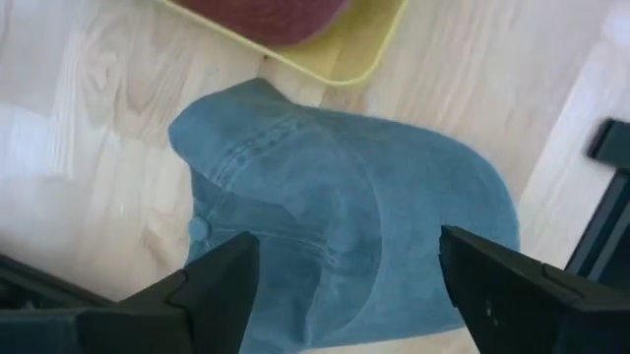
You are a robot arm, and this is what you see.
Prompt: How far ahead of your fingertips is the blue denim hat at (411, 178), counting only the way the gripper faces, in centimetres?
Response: 8.1cm

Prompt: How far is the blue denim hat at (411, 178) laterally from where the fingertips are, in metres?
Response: right by 0.045m

